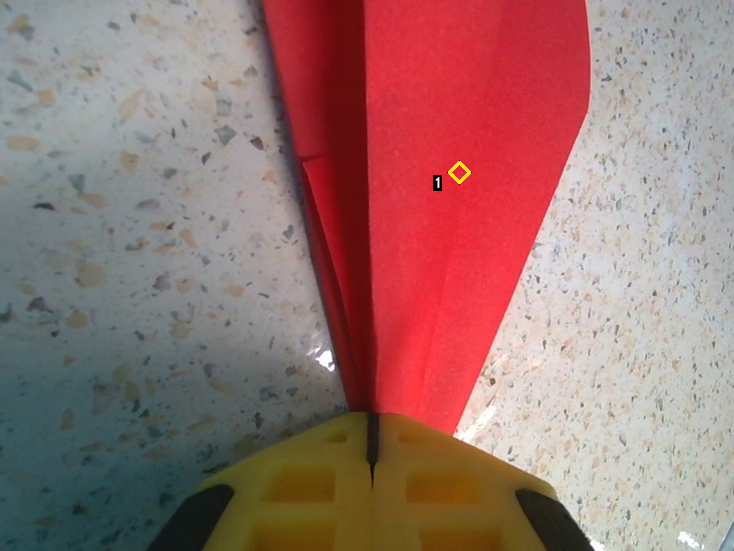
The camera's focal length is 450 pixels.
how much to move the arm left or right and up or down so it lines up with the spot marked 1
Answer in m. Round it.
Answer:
0.02 metres right; 0.05 metres up
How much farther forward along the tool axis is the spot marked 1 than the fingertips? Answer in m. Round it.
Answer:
0.03 metres
